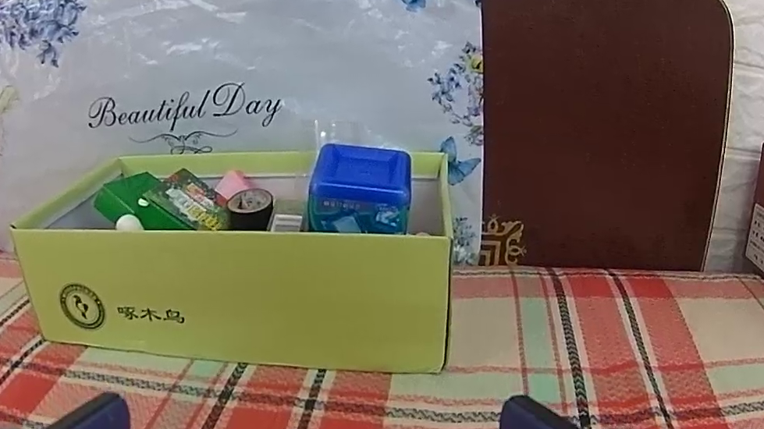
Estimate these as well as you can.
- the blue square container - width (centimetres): 5.3
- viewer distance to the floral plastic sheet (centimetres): 43.6
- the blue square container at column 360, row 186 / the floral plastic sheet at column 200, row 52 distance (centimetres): 21.4
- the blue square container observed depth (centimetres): 30.5
